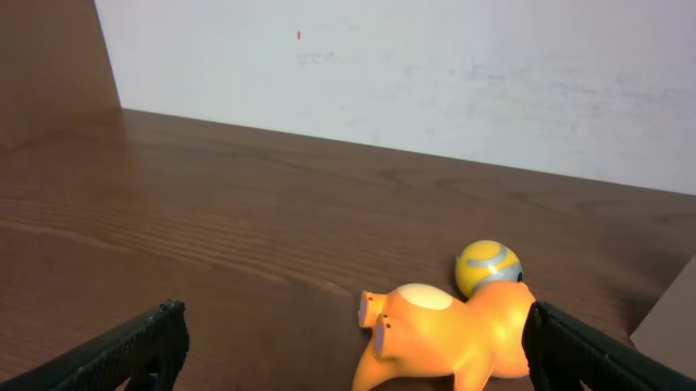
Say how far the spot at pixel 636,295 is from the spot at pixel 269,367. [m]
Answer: About 0.369m.
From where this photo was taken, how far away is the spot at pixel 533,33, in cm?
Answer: Looks like 48.6cm.
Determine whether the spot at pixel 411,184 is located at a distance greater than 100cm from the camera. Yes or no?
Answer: no
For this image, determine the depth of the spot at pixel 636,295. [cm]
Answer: The spot at pixel 636,295 sits about 35.9cm away.
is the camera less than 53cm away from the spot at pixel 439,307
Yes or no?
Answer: yes
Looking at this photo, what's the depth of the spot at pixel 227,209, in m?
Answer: Around 0.421m.
